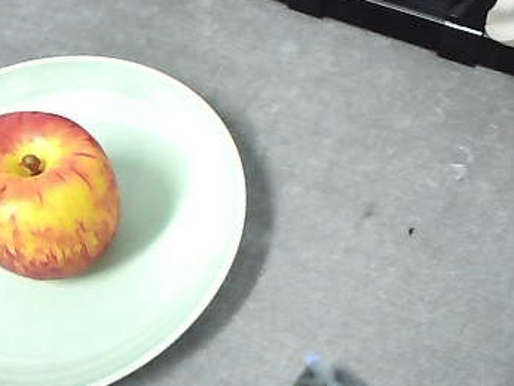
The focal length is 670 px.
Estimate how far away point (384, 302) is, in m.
0.332
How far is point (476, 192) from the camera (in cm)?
35.9
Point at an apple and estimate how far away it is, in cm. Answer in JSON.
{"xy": [36, 198], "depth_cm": 28.3}
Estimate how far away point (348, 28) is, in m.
0.416
